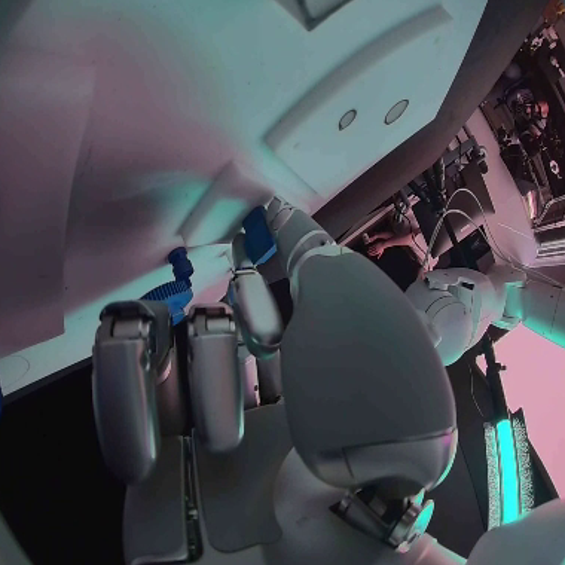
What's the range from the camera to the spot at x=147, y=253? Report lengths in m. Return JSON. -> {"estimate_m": 0.103}
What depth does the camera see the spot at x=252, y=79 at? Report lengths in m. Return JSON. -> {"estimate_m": 0.057}
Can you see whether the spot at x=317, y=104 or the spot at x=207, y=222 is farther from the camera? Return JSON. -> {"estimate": "spot at x=207, y=222"}
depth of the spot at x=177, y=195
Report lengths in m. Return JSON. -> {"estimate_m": 0.085}
